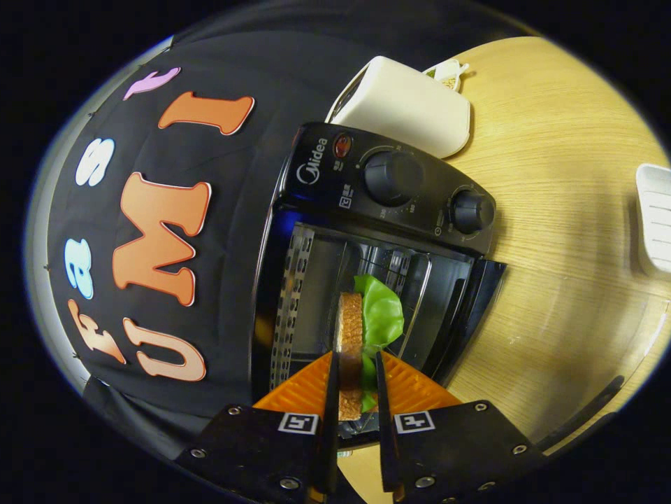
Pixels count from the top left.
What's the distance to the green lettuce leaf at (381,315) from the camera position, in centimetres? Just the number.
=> 13.5
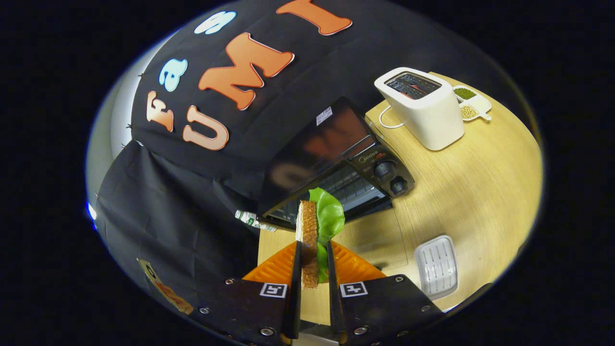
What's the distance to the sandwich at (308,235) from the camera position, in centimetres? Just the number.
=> 13.4
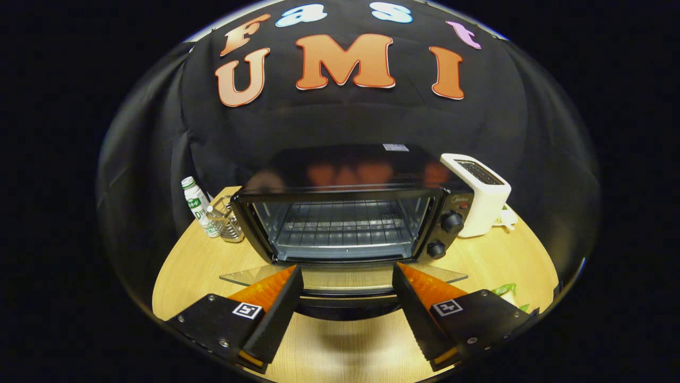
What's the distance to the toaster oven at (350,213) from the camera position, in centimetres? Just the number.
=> 38.5
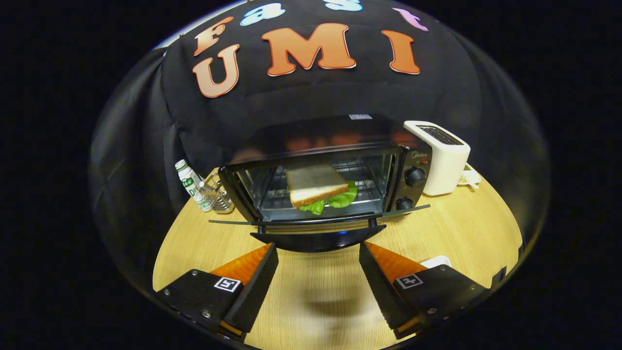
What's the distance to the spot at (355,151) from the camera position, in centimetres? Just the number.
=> 19.7
